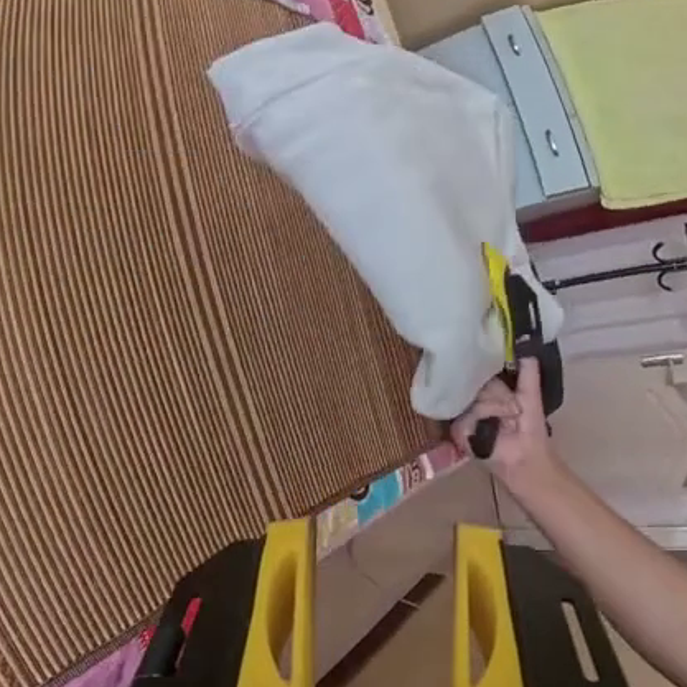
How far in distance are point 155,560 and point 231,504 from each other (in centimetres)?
9.5

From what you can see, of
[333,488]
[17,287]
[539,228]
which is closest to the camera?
[17,287]

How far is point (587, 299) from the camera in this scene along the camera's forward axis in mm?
1907

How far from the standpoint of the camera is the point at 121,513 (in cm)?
33.7

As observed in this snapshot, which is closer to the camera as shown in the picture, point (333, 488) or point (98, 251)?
point (98, 251)

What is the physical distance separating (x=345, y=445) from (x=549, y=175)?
4.697 feet

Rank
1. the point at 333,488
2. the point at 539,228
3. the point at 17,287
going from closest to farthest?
the point at 17,287 → the point at 333,488 → the point at 539,228

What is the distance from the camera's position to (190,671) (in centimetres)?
6.6

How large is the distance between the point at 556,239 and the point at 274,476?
1915mm

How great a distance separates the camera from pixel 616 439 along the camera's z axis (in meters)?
1.847

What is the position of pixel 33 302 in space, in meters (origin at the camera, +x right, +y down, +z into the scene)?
(-0.236, -0.051, 0.330)

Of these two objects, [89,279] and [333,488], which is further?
[333,488]

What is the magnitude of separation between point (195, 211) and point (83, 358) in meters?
0.193

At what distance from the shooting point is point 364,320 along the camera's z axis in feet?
2.121

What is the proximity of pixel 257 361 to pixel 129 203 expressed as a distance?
0.663 feet

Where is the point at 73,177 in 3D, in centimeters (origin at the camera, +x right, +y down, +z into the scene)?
(-22.6, -16.1, 37.2)

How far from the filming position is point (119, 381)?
370mm

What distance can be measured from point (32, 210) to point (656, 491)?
2.281 m

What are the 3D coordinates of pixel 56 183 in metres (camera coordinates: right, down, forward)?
(-0.234, -0.153, 0.360)

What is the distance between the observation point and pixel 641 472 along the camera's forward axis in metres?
1.780

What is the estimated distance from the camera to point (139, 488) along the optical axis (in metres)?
0.356

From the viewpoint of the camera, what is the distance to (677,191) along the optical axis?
1.432m

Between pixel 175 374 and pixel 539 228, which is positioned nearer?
pixel 175 374
